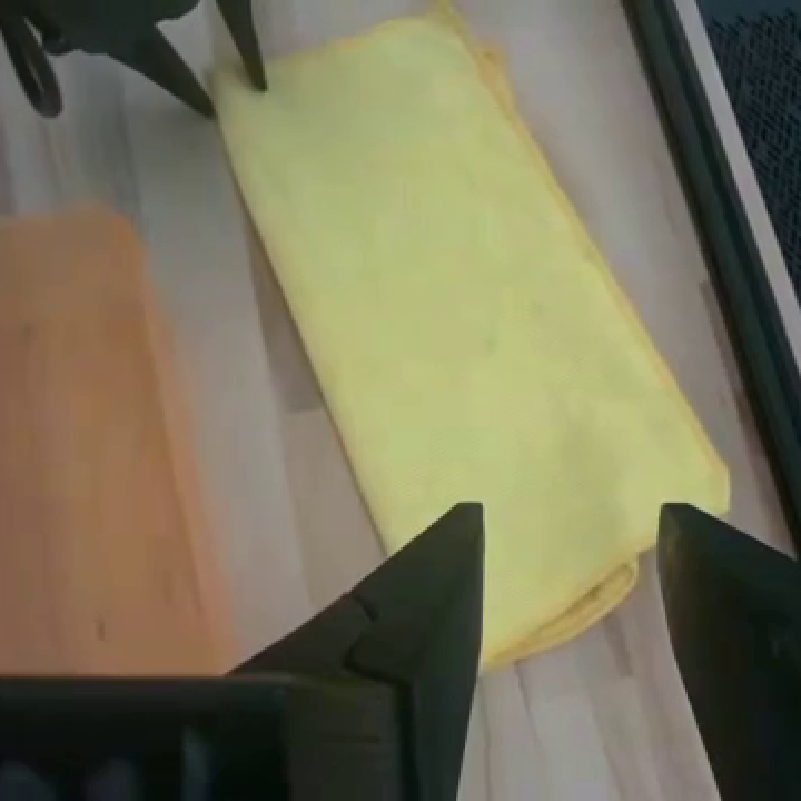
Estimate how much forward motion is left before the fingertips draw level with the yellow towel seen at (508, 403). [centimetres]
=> 22
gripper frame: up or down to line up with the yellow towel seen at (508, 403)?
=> down
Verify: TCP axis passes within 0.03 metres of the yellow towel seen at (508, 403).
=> No
